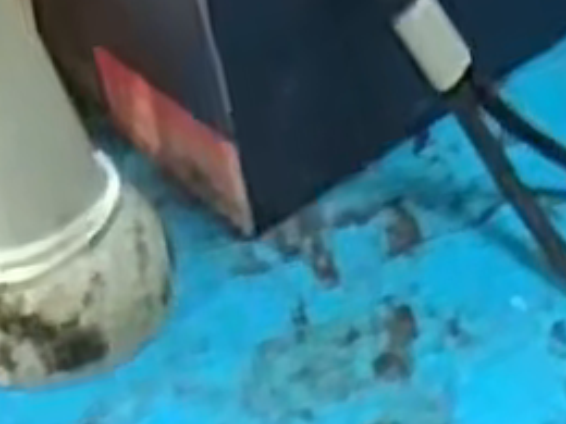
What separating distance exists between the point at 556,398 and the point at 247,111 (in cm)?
12.2

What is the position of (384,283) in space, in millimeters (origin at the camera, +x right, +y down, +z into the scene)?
(30, 22, 499)

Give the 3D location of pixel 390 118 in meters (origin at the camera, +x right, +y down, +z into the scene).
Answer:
(0.033, -0.029, 0.517)

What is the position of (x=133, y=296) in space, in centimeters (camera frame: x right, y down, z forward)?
(-4.2, 2.4, 48.5)

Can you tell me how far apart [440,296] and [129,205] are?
0.311 ft

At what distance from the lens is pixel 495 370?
0.467 metres

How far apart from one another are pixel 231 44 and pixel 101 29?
6.8 cm

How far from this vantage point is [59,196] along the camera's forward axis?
48.0 centimetres

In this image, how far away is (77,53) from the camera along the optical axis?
0.544 m

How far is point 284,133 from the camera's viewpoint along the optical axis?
1.637 feet

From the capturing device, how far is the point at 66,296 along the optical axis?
0.475 metres

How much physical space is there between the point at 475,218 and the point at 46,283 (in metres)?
0.132

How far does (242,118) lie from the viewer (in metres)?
0.487

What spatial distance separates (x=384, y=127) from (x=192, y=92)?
63 mm

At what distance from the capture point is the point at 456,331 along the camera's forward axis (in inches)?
18.91

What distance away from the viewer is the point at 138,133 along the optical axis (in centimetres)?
54.4

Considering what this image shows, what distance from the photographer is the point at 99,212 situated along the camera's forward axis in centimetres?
48.4
